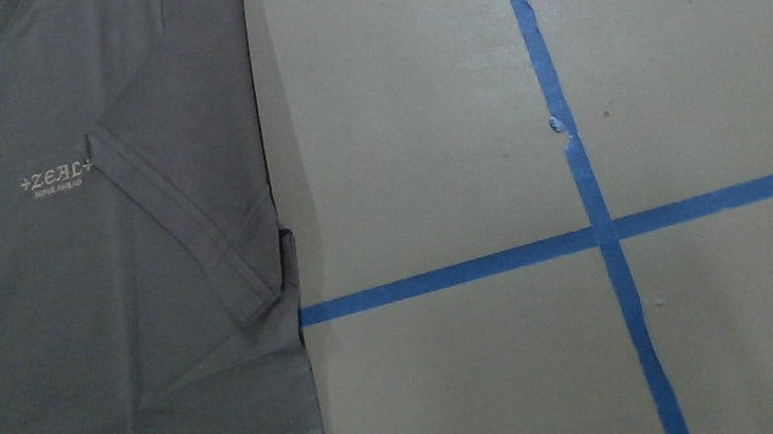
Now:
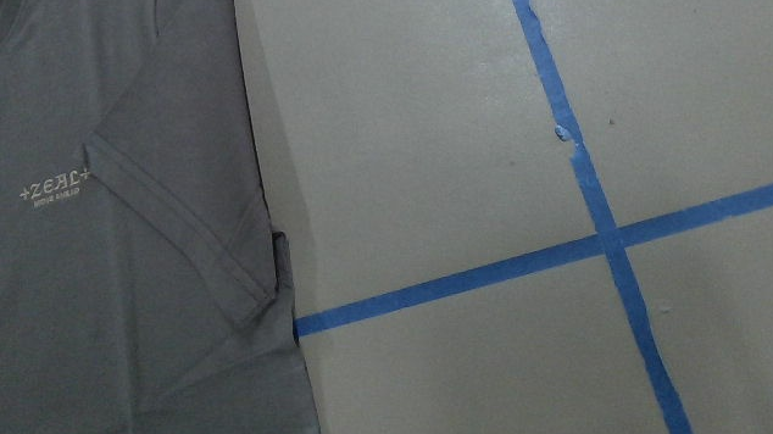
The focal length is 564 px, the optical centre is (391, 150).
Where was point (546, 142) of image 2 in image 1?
[541, 133]
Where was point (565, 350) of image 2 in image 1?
[558, 342]
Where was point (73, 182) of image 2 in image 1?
[75, 173]
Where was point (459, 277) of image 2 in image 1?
[452, 269]
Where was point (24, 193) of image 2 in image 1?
[25, 183]
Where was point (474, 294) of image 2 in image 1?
[468, 286]
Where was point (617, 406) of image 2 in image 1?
[610, 399]
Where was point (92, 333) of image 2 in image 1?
[91, 324]
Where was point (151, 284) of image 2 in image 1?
[149, 276]
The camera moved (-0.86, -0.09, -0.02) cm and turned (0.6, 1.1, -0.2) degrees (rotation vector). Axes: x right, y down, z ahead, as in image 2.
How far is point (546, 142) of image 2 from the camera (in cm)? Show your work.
In image 1: (541, 133)
Lens distortion: small
Corrected for the turn = (541, 133) rotated by (-0.6, -1.1, 0.2) degrees = (529, 139)
Parallax in x = 529 - 546 = -17 px
Pixels from centre = 529 - 391 = 138 px
Depth = (focal length × move right - pixels from centre × move ahead) / parallax = (564 × (-0.86) - 138 × (-0.02)) / (-17) = (-485.04 - (-2.76)) / (-17) = -482.28 / (-17) = 28.4 cm
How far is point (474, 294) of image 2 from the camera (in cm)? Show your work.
In image 1: (468, 286)
Lens distortion: small
Corrected for the turn = (468, 286) rotated by (-0.6, -1.1, 0.2) degrees = (457, 292)
Parallax in x = 457 - 474 = -17 px
Pixels from centre = 457 - 391 = 66 px
Depth = (focal length × move right - pixels from centre × move ahead) / parallax = (564 × (-0.86) - 66 × (-0.02)) / (-17) = (-485.04 - (-1.32)) / (-17) = -483.72 / (-17) = 28.5 cm
